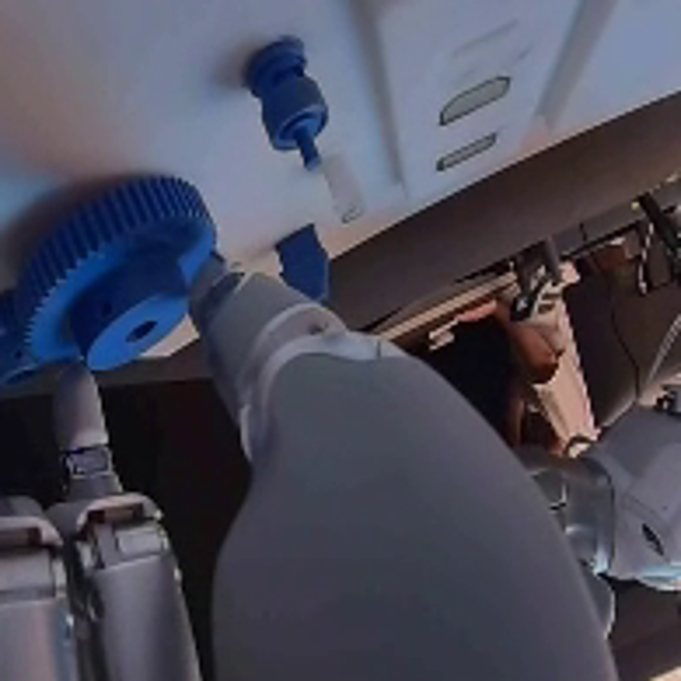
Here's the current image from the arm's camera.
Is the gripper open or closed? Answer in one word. Open
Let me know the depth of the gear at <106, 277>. 11.3 cm
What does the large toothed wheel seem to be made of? Plastic
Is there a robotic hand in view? Yes, a grey robotic hand is in view.
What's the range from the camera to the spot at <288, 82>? 9.6 cm
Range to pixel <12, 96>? 6.6 cm
